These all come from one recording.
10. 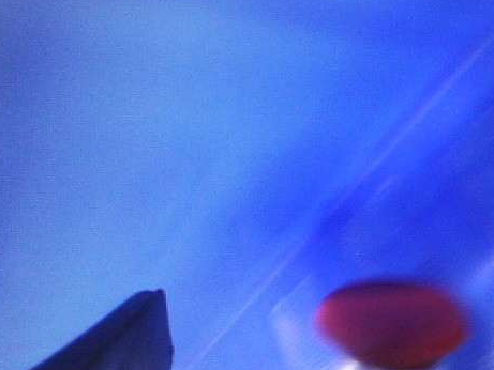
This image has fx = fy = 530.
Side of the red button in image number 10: right.
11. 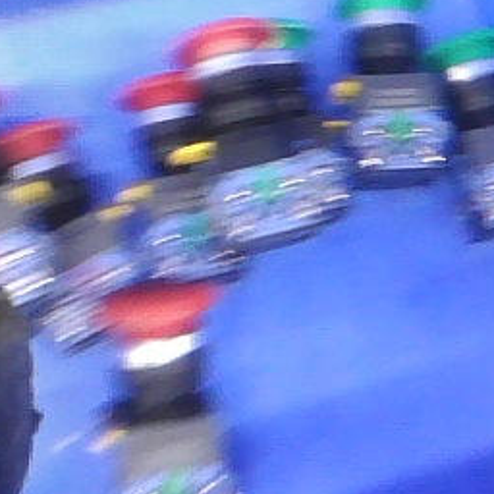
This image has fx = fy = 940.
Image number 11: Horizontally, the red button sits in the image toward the left.
